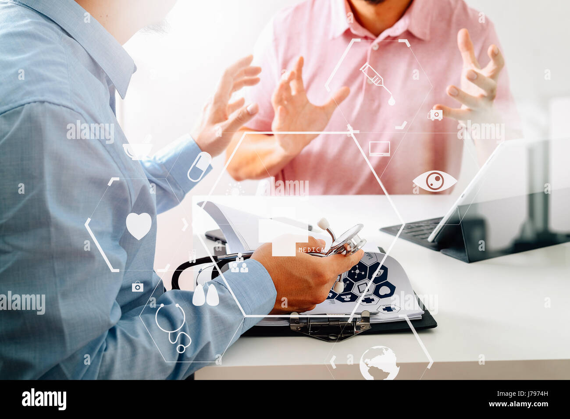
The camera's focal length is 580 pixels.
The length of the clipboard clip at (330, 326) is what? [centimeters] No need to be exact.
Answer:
Roughly 10 cm at its longest.
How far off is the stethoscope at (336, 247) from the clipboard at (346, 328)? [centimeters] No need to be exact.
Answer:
10 cm or so.
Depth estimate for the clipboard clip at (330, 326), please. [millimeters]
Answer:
That's 710 mm.
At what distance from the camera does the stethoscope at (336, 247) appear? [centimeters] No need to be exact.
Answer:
73 cm.
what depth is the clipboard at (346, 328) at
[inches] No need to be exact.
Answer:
The camera is 28 in from the clipboard at (346, 328).
